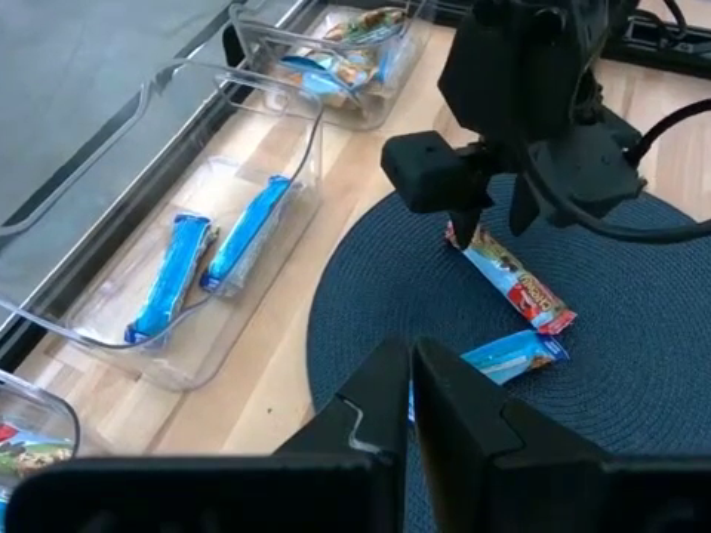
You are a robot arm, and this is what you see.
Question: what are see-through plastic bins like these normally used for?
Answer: they're used for storing and sorting small items.

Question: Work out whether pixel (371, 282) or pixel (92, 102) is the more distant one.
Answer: pixel (92, 102)

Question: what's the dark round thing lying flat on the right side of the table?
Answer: a round woven placemat

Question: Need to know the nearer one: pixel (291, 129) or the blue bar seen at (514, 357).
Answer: blue bar seen at (514, 357)

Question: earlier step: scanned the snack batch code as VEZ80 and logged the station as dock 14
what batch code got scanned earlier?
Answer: VEZ80

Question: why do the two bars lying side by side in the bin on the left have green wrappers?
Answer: they don't, those two wrappers are mostly blue.

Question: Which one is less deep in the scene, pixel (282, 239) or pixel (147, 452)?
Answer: pixel (147, 452)

